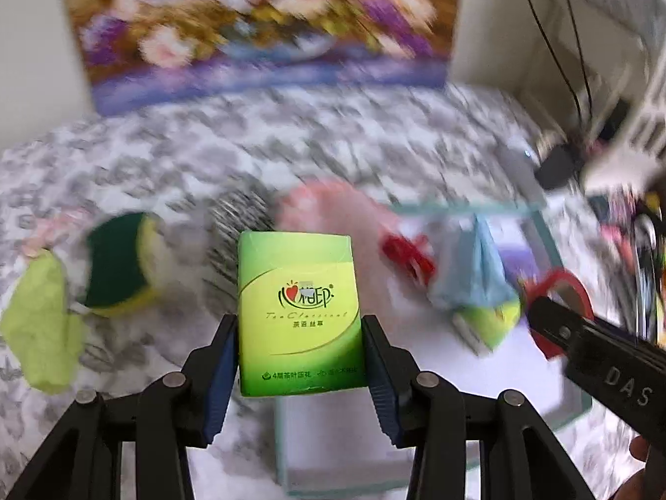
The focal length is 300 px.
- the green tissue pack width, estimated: 4.5 cm
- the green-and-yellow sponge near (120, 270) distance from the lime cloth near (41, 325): 12.1 cm
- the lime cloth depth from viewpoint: 22.1 cm
